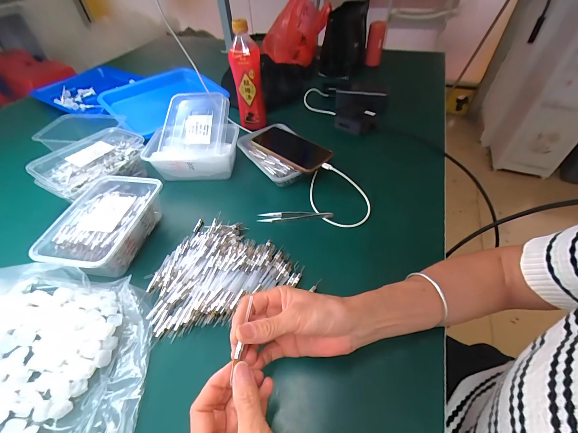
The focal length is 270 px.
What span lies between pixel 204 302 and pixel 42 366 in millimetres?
192

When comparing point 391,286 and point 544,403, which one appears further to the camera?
point 391,286

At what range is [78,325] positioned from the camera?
0.343m

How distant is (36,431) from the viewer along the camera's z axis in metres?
0.279

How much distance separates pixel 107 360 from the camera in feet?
1.054

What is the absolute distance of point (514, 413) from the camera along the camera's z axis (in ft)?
0.754

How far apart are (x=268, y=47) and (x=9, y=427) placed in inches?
39.28

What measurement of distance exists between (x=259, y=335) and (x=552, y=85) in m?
1.897

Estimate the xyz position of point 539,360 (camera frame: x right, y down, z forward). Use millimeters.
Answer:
(216, 125, 237)

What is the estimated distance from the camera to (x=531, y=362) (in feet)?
0.797

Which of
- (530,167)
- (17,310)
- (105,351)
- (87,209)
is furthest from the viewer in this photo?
(530,167)

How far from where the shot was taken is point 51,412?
0.287 metres

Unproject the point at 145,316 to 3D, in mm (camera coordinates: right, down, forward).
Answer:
(-185, 128, 353)

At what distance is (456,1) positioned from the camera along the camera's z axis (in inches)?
68.22

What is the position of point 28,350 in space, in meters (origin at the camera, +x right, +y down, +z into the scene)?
(-0.315, 0.163, 0.332)

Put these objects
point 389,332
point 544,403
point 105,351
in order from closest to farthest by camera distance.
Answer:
point 544,403 < point 389,332 < point 105,351

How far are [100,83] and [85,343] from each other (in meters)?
0.972

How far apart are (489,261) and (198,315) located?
1.179 ft

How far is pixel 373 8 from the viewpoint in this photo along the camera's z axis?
2108 mm

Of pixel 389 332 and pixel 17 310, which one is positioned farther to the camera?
pixel 17 310

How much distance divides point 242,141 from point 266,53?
0.510 metres

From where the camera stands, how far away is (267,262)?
390 millimetres

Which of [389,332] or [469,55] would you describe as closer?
[389,332]
